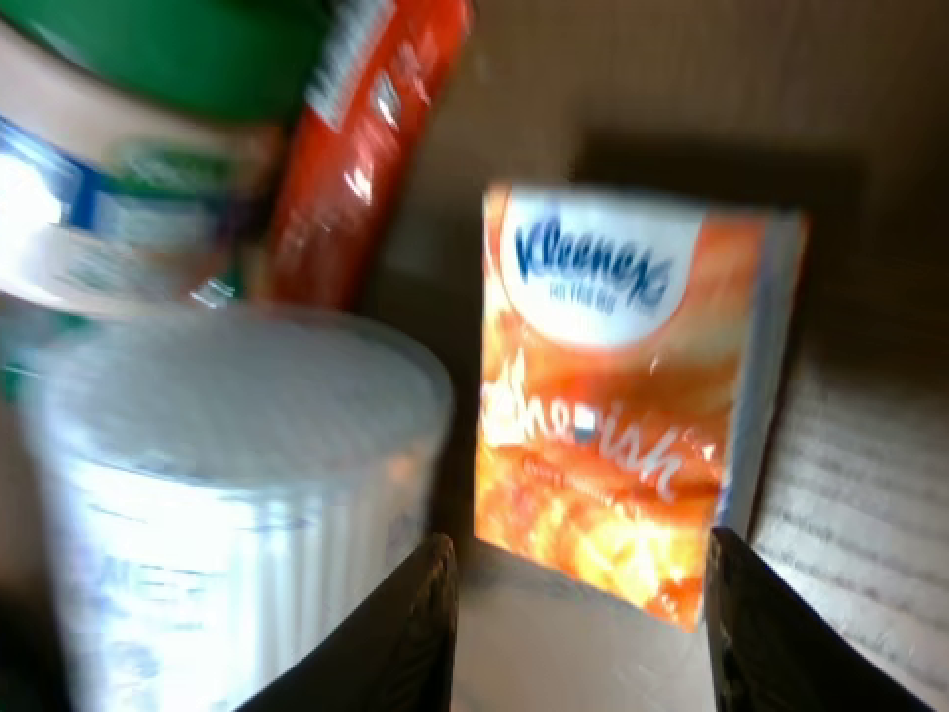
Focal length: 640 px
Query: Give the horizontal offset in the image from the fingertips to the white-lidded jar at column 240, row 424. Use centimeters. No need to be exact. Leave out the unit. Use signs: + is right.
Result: -6
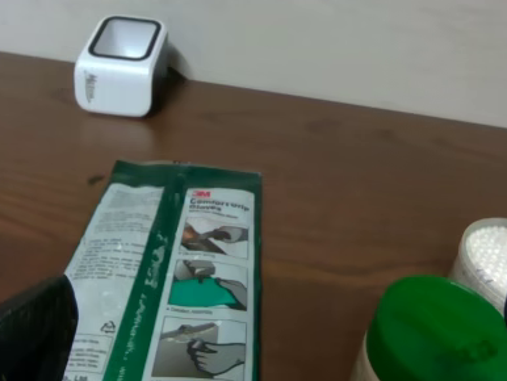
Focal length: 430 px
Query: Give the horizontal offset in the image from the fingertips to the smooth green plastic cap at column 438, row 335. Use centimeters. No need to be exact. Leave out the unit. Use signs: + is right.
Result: 7
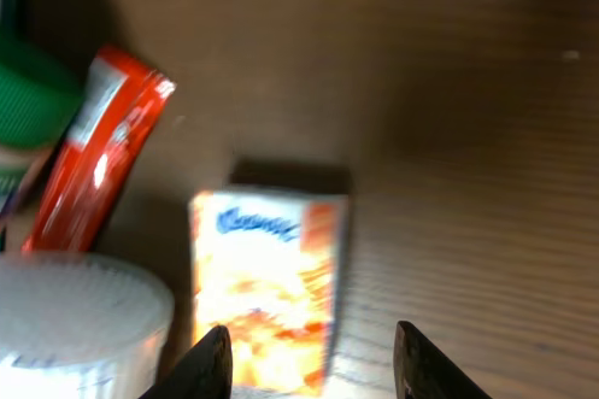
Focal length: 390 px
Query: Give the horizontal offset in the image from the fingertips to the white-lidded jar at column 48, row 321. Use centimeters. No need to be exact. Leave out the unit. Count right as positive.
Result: -8
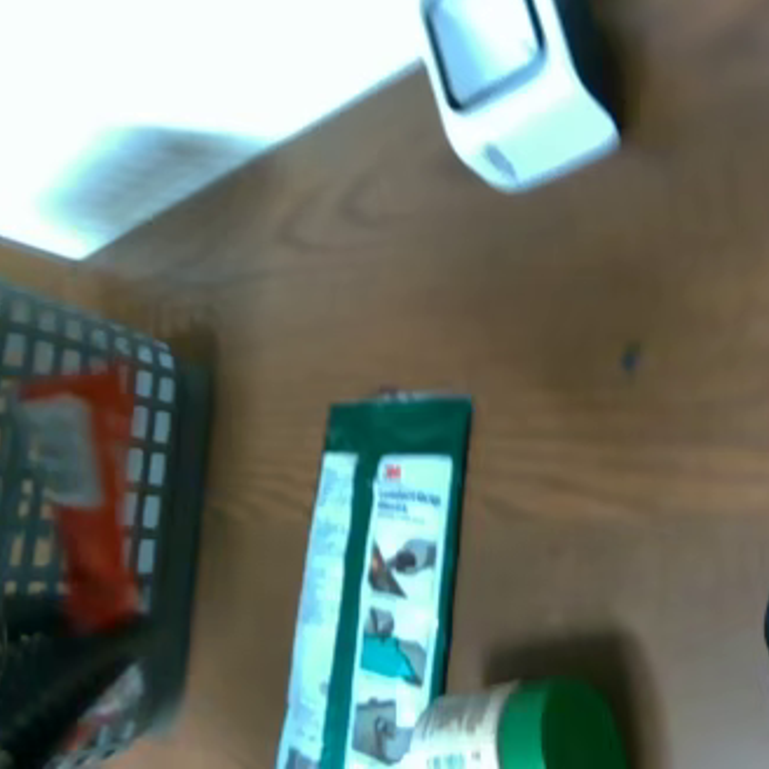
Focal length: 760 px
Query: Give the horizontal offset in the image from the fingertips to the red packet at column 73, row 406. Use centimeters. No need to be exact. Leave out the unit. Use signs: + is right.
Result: -8
